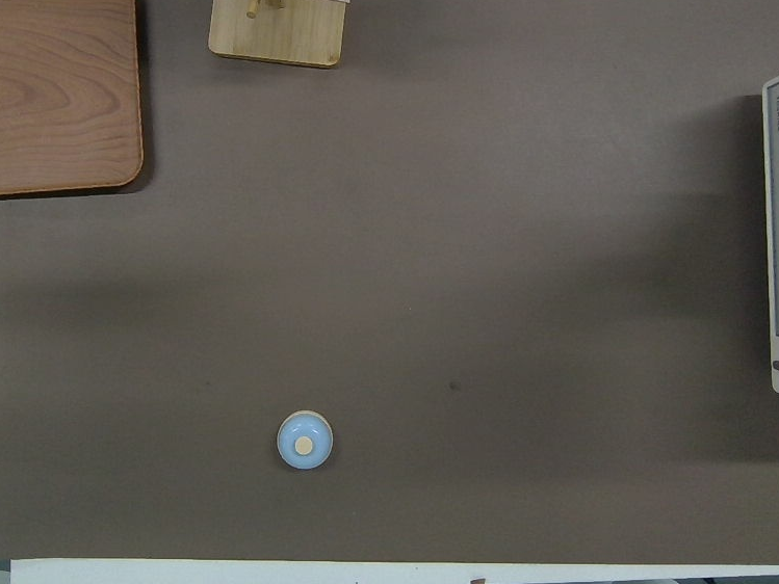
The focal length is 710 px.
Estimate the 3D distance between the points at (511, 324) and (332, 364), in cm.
21.8
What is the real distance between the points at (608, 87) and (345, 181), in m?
0.34
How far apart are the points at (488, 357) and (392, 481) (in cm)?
18.3
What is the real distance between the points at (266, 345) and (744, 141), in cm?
63.4
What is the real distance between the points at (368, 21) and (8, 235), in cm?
50.7
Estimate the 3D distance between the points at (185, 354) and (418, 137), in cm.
38.2
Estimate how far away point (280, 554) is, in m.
0.82
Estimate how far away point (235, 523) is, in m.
0.82
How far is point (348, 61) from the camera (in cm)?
87.4
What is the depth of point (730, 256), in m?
0.85
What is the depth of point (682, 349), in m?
0.84
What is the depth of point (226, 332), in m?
0.84
